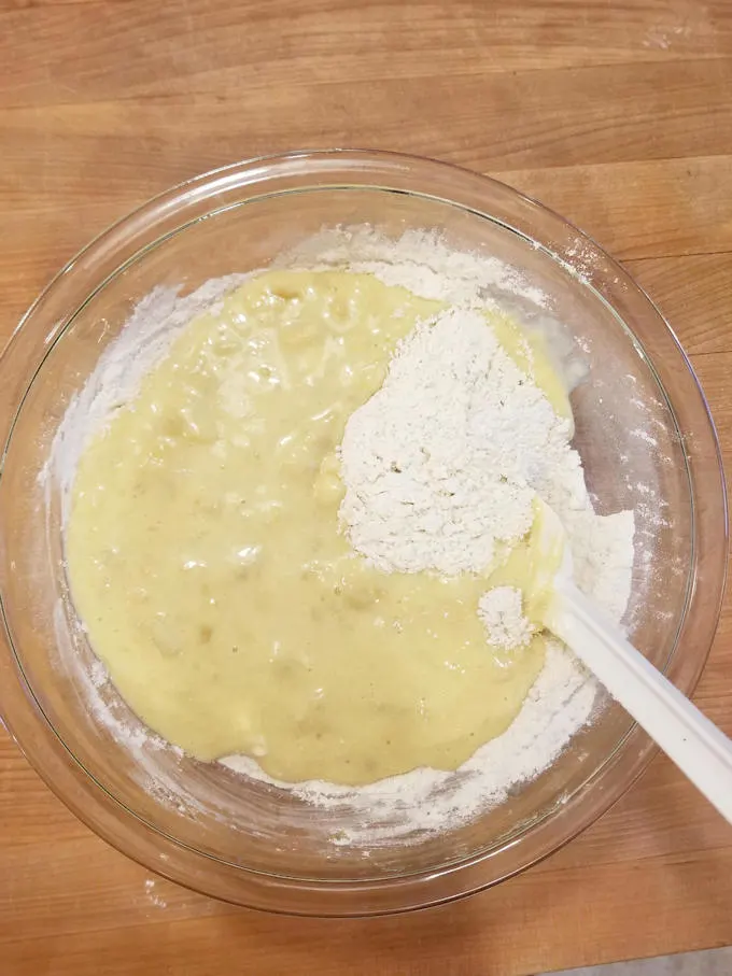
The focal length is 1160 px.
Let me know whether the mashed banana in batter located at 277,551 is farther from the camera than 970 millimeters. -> Nope.
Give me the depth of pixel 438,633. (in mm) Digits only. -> 424
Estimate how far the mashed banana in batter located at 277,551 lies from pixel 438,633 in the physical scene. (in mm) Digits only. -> 67
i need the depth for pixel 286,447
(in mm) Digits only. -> 431
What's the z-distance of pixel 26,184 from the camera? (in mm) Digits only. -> 433
